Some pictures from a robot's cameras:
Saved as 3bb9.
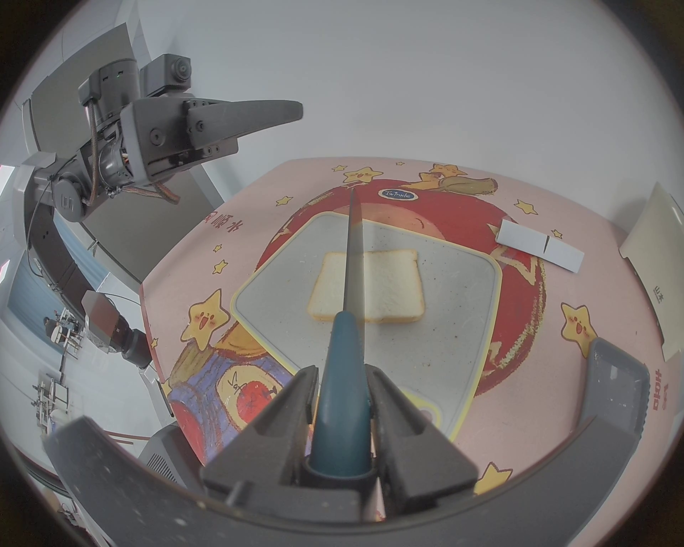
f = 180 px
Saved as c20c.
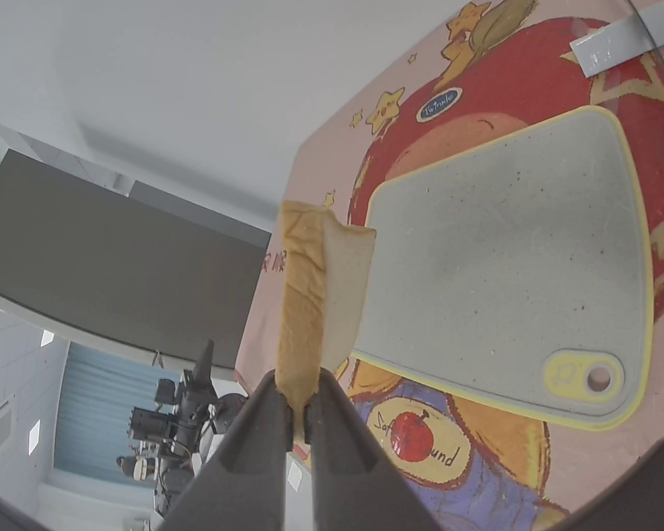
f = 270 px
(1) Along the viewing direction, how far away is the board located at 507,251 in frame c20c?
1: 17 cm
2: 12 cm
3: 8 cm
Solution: 1
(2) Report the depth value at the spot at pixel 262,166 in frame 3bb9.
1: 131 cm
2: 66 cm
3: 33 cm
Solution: 2
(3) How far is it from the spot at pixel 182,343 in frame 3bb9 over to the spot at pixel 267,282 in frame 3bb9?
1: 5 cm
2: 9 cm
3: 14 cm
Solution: 3
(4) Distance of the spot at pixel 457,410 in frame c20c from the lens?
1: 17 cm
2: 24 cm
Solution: 1
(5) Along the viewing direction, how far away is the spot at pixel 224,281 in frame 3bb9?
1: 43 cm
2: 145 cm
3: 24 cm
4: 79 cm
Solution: 3
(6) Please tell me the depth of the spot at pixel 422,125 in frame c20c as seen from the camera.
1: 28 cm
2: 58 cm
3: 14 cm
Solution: 1
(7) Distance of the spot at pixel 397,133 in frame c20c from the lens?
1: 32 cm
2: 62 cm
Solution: 1
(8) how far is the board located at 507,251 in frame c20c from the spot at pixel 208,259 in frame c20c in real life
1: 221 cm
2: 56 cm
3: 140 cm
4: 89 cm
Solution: 4
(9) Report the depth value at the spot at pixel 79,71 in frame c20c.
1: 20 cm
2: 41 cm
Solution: 2
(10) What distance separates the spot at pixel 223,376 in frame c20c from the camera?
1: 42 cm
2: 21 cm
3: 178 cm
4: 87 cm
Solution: 4
